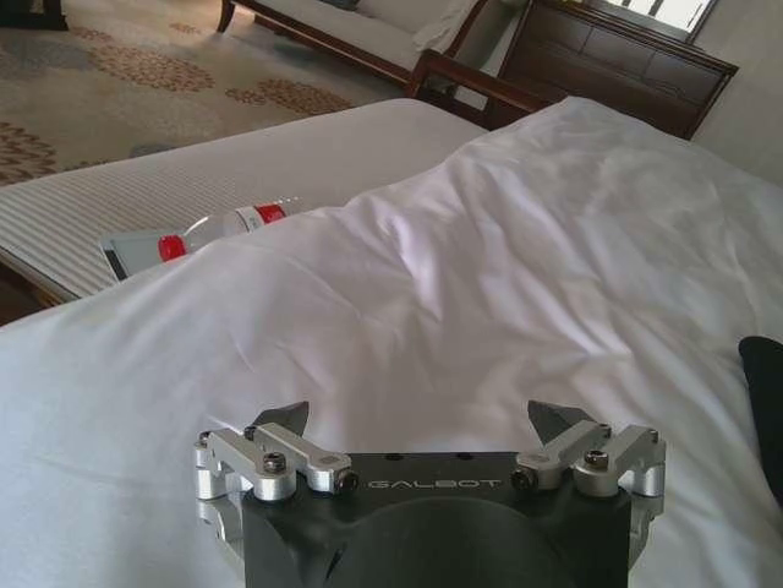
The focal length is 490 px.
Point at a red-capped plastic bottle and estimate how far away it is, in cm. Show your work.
Position in the image: (246, 219)
Opposite edges: (157, 249), (298, 199)
Size in the image = √((298 - 157)² + (249 - 199)²) = 150 px
Real size ≈ 18.8 cm
Depth = focal length × real size / size in the image = 490 × 18.8 / 150 = 61.4 cm
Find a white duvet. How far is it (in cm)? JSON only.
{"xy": [582, 262], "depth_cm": 49.6}
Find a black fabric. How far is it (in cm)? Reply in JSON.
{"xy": [762, 354], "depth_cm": 40.4}
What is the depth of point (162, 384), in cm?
20.9
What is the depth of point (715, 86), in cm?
248.5
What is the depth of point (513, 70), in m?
2.861
